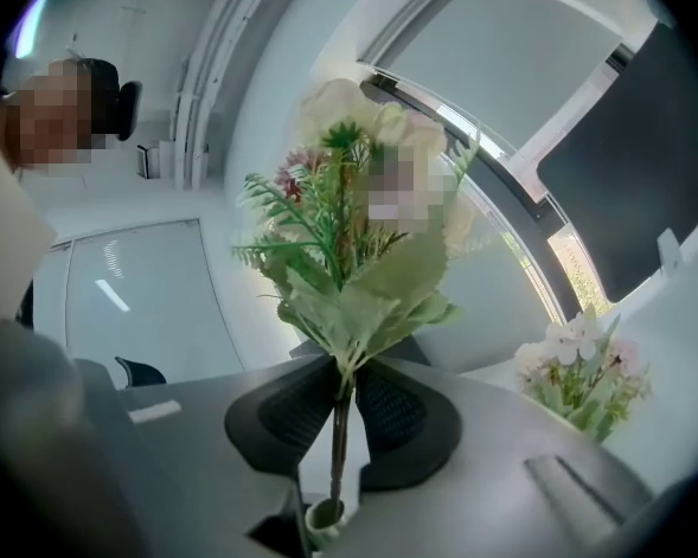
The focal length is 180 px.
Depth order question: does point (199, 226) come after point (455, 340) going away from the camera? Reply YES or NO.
YES
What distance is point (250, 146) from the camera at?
838 mm
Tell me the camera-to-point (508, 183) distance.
348 mm
